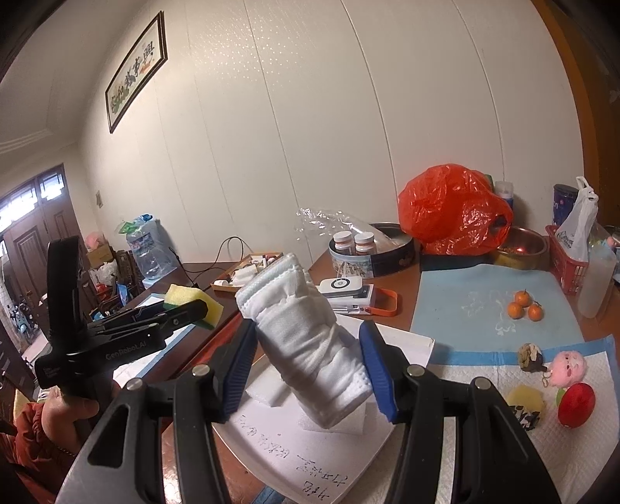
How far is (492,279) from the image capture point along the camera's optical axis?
0.440m

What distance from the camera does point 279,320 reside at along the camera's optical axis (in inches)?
4.60

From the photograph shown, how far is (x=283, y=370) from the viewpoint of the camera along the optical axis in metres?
0.115

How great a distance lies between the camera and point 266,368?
0.393 meters

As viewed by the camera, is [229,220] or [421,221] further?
[229,220]

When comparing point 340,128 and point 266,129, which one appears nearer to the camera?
point 340,128

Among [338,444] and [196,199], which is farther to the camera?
[196,199]

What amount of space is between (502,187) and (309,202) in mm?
703

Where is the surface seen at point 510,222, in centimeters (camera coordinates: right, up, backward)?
(48.5, 9.3, -41.2)

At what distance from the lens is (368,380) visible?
0.095 metres

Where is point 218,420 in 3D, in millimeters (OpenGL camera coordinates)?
(-30, -53, -62)

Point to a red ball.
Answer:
(576,405)

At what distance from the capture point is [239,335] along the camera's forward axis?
0.343 feet

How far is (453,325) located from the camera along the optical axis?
1.270 ft

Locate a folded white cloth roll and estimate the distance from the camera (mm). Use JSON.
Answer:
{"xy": [306, 341], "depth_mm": 112}

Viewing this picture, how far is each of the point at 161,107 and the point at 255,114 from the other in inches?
29.62

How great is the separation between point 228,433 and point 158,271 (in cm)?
149.3

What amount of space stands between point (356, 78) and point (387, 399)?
857 millimetres

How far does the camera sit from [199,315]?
0.200 meters
